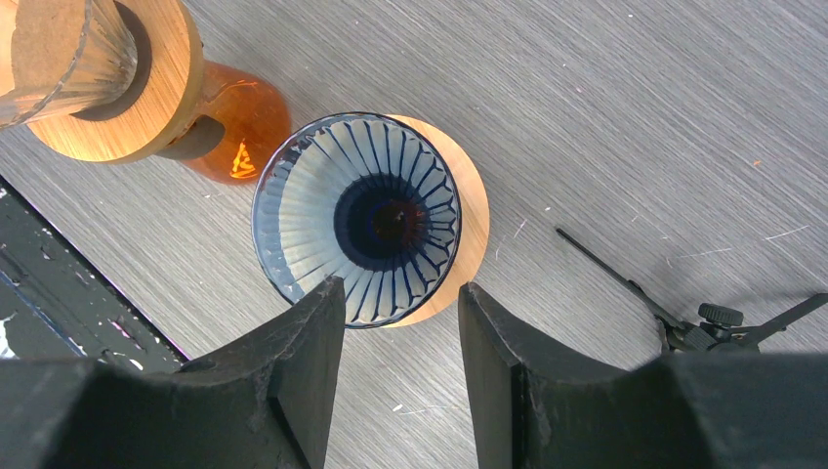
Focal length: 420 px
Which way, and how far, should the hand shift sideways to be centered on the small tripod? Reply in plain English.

Taken left-right from the claw, the small tripod is located 186 mm to the right.

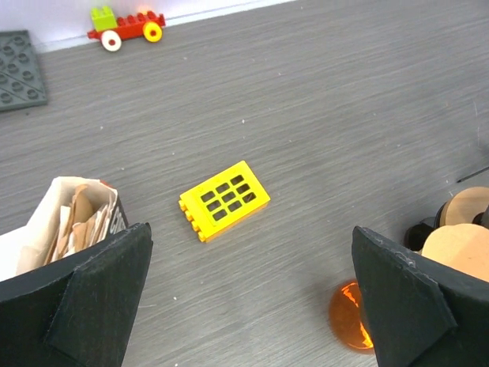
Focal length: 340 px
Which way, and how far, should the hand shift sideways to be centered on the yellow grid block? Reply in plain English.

Taken left-right from the claw, the yellow grid block is located 31 mm to the left.

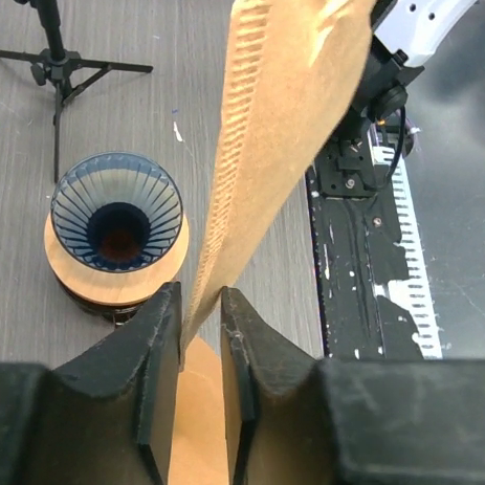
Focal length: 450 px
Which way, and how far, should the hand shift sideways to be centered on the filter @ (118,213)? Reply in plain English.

Taken left-right from the claw, the filter @ (118,213) is located 73 mm to the left.

